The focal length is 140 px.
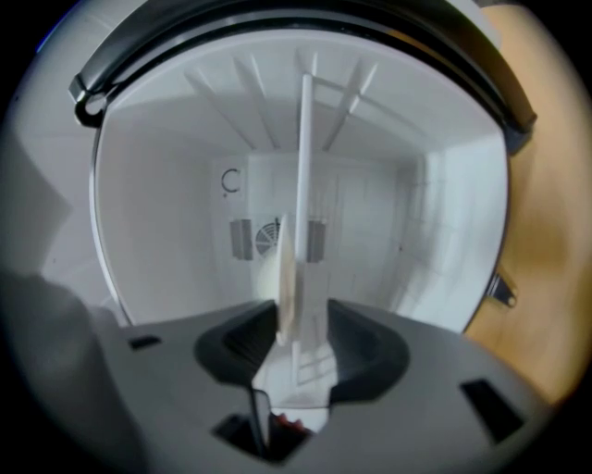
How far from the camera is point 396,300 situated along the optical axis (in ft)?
0.728

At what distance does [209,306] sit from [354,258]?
309 millimetres

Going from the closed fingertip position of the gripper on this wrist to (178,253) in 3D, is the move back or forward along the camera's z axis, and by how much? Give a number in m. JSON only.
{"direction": "forward", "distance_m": 0.059}

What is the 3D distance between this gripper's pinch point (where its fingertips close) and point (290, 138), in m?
0.197

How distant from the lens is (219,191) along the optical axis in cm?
24.1

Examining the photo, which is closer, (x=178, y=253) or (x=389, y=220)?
(x=178, y=253)

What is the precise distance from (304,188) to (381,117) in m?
0.113

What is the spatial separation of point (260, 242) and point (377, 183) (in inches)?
9.98

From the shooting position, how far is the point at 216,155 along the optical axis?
217 mm

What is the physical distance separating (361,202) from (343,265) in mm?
131

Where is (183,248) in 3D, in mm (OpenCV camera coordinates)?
(-175, 22, 177)

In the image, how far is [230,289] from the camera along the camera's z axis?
11.41 inches

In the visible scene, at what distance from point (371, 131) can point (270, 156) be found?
0.168 meters

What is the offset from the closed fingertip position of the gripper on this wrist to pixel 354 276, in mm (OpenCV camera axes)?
(130, 39, 177)

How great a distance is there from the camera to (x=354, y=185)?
0.241 meters

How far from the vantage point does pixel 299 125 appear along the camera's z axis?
13.6 centimetres

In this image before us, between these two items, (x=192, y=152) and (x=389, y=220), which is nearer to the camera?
(x=192, y=152)

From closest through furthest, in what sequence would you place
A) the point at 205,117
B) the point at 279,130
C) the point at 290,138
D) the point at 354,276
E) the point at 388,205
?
the point at 205,117
the point at 279,130
the point at 290,138
the point at 388,205
the point at 354,276

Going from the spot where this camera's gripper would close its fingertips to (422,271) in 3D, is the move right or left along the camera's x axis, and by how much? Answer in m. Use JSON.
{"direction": "right", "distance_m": 0.202}

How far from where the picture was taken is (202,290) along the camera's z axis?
0.214m

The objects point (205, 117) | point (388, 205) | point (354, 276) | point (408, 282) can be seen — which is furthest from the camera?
point (354, 276)

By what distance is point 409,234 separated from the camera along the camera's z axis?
20.6 cm

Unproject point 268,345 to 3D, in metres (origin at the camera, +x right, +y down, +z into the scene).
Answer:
(-0.021, 0.080, 0.083)

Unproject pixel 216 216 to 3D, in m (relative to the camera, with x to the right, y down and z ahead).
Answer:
(-0.161, -0.035, 0.252)

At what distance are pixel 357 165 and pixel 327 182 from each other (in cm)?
6.7

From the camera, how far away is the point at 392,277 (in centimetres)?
24.3

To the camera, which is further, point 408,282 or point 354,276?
point 354,276
